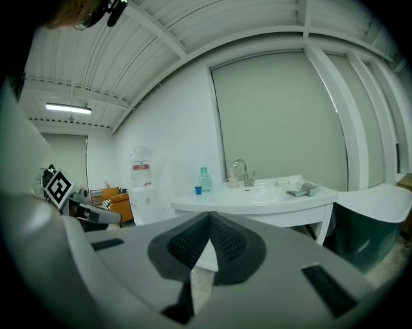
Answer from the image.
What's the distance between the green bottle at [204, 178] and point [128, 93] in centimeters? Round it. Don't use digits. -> Two hundred seventy-six centimetres.
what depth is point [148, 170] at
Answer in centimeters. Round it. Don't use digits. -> One hundred seven centimetres.
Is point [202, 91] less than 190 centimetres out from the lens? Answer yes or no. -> Yes.
